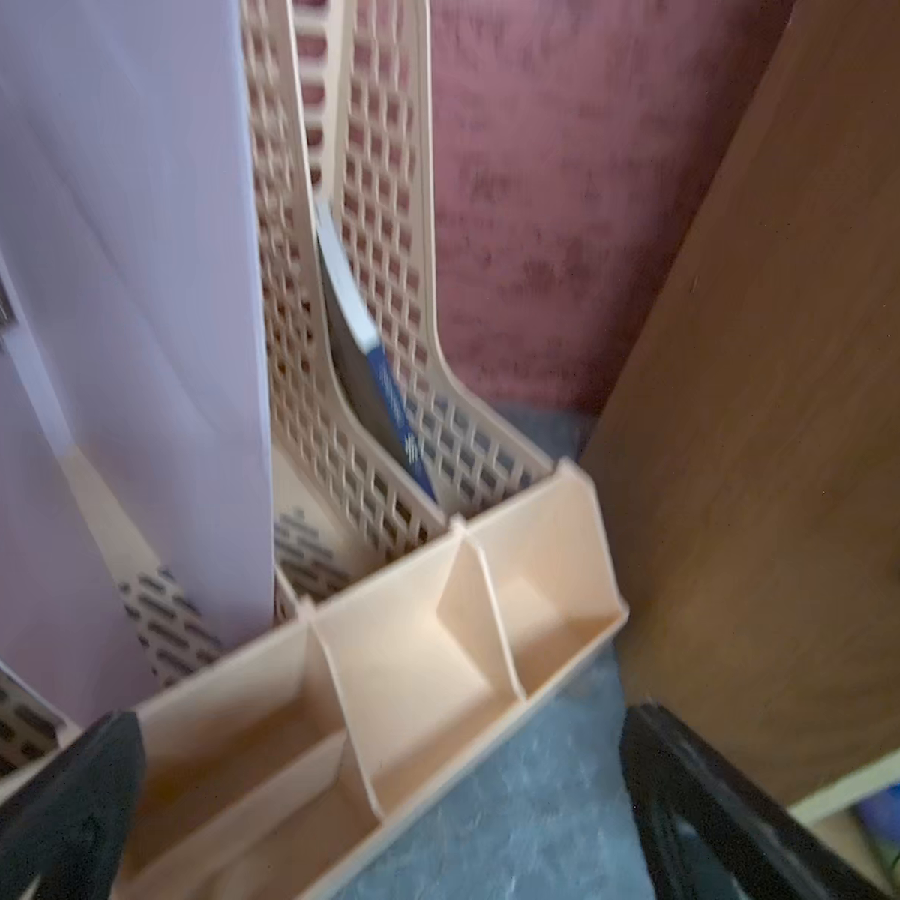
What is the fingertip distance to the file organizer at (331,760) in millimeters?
113 millimetres
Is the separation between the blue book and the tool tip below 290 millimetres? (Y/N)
Y
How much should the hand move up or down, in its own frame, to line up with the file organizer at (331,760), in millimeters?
96 millimetres down
